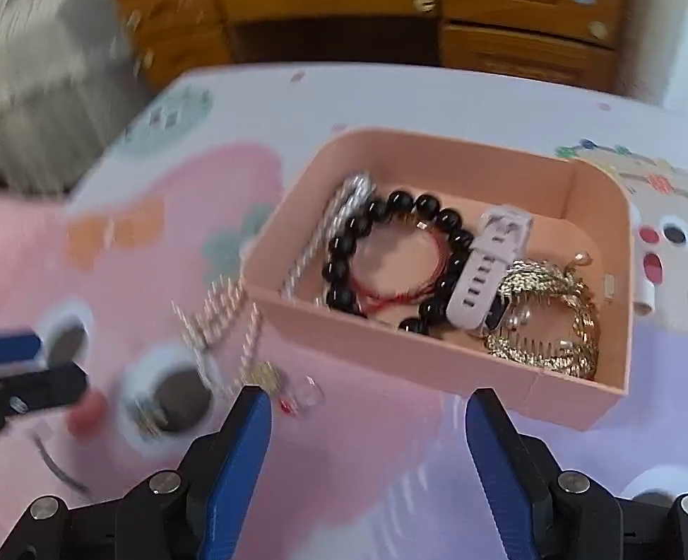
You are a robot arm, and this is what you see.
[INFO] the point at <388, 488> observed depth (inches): 6.7
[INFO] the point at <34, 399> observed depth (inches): 5.7
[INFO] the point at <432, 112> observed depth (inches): 12.8
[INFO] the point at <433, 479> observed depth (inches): 6.7
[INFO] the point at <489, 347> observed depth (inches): 7.8
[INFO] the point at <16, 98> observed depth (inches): 48.8
